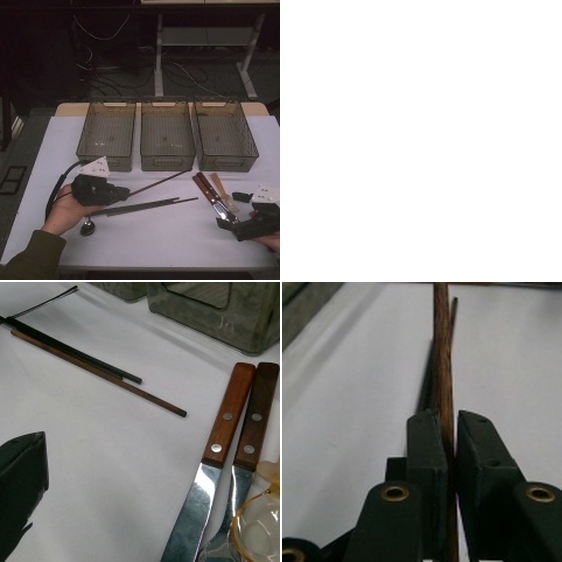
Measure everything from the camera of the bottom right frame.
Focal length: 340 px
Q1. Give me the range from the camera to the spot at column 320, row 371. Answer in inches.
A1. 8.9

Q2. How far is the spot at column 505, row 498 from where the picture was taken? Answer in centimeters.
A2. 7.4

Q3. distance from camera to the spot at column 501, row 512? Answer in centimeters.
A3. 7.4

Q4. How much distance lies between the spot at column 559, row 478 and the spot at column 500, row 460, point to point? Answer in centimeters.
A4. 15.1

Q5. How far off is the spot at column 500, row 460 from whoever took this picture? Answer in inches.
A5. 3.0

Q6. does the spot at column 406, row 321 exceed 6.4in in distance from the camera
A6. Yes.

